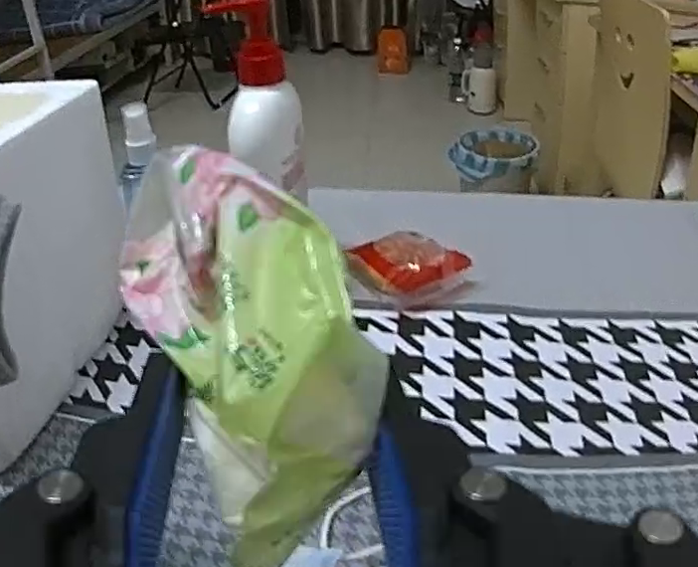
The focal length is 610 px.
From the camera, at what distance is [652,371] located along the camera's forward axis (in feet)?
1.144

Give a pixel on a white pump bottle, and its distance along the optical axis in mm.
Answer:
(263, 124), 341 mm

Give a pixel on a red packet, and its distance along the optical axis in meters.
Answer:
[408,264], 0.412 meters

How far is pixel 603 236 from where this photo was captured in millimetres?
476

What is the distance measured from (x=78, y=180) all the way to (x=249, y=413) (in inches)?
11.04

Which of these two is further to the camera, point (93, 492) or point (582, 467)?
point (582, 467)

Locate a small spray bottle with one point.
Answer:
[136, 144]

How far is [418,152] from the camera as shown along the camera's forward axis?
2.400 metres

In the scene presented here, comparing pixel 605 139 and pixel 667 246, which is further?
pixel 605 139

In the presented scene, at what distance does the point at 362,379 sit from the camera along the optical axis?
0.317 feet

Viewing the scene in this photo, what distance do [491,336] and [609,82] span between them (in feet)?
3.306

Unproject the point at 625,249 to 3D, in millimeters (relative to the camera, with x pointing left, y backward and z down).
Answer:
(-226, -460, -22)

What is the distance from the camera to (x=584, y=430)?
0.317 metres

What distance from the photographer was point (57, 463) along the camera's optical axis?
298 millimetres

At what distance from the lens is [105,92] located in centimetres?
315.3

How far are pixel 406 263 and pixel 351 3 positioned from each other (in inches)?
138.70

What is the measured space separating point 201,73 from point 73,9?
2.787ft

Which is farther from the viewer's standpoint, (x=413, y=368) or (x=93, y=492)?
(x=413, y=368)

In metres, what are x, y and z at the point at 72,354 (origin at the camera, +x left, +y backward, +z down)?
(0.166, -0.341, 0.046)

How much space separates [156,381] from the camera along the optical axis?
0.106 m
